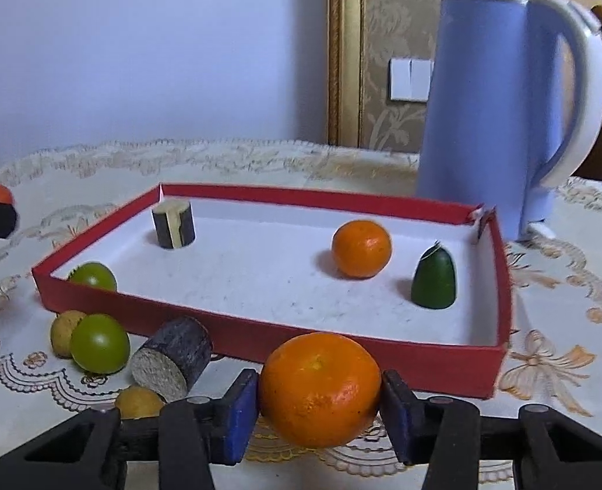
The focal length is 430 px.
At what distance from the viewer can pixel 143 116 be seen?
102.2cm

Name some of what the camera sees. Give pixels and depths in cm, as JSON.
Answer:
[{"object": "dark green fruit", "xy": [434, 277], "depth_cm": 27.4}, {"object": "green tomato", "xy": [92, 275], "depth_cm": 27.8}, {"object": "blue kettle", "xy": [504, 119], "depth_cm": 34.1}, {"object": "dark cylinder", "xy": [172, 368], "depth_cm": 20.2}]

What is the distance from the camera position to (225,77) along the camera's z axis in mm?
977

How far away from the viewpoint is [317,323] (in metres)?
0.27

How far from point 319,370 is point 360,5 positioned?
0.86 meters

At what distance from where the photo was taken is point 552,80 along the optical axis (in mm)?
319

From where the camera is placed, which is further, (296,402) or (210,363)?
(210,363)

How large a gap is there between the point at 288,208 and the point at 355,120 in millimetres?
563

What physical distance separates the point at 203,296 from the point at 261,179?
0.864 feet

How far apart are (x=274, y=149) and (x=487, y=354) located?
1.768ft

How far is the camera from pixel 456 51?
0.35m

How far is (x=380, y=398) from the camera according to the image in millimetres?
126

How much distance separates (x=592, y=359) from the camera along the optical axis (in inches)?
8.95

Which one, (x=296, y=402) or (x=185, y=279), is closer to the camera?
(x=296, y=402)

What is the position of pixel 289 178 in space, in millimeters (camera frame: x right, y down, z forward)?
(-15, -83, 541)

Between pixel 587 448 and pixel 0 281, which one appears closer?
pixel 587 448

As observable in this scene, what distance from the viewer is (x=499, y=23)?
0.31 meters

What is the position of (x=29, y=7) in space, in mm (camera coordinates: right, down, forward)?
(-747, -662, 895)
